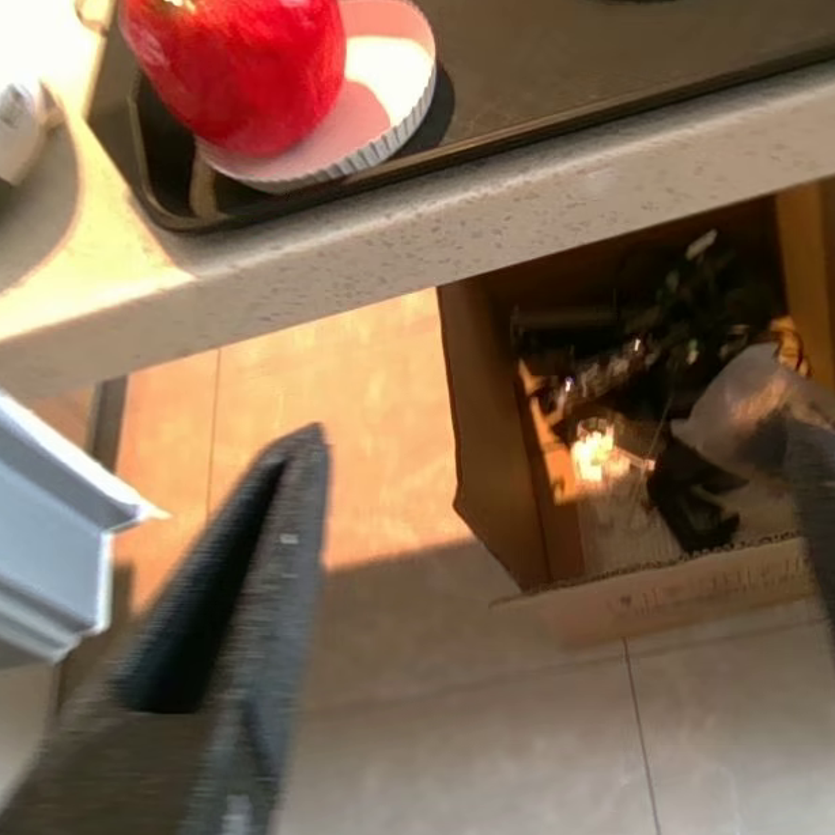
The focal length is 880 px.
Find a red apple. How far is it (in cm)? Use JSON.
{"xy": [237, 42], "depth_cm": 30.2}
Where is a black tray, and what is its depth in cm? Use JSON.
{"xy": [563, 56], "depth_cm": 34.8}
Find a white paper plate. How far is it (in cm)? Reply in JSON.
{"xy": [376, 114], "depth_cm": 34.0}
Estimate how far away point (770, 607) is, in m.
1.141
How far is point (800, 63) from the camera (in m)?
0.315
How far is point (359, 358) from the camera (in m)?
1.496
